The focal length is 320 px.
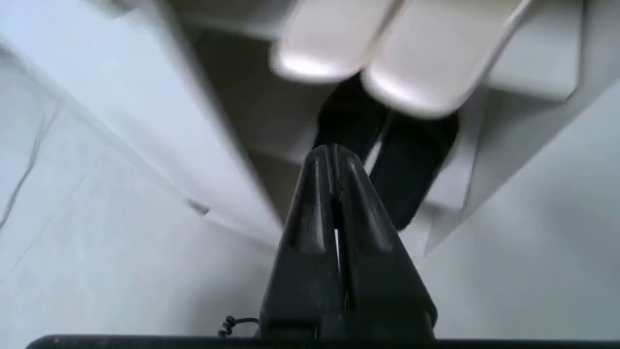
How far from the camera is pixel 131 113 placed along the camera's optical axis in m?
0.370

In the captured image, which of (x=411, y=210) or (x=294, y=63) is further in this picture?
(x=411, y=210)

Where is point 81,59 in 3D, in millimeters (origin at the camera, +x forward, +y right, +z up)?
(307, -221, 112)

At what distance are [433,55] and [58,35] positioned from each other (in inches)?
13.44

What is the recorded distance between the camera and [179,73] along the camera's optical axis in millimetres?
269

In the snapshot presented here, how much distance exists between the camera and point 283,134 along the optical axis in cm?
56.9

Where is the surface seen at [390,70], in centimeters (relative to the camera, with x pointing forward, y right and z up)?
(27.6, 7.4, 9.1)

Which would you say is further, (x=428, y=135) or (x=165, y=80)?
(x=428, y=135)

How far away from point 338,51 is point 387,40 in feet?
0.153

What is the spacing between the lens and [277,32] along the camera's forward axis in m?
0.333

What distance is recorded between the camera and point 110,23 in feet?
0.800

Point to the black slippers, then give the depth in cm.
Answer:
(407, 166), 47.5 cm

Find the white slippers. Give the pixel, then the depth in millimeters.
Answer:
(388, 48), 286 millimeters

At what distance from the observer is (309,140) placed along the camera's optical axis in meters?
0.557

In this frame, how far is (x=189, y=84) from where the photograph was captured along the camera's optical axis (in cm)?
28.0

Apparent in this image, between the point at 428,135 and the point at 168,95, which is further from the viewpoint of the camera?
the point at 428,135

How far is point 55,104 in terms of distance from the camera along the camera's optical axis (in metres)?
1.352

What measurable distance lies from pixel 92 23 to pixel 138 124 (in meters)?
0.156

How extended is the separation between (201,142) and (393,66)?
0.761ft
